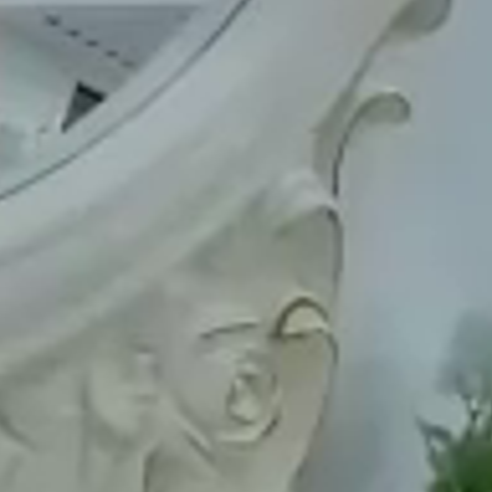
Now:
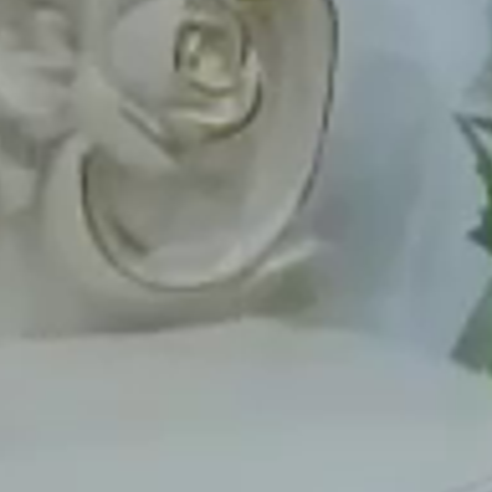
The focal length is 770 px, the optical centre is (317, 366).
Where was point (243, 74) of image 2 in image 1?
[268, 405]
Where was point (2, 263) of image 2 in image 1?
out of view
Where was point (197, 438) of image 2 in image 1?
out of view
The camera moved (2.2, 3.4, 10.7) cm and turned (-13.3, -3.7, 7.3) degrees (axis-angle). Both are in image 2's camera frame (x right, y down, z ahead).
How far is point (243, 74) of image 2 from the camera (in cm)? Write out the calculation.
Same point in image 1: (268, 405)
Lens distortion: too large to triangulate
Estimated depth ≈ 25.2 cm
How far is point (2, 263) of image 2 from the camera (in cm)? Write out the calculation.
Same point in image 1: out of view, so can't triangulate
Estimated depth ≈ 23.0 cm
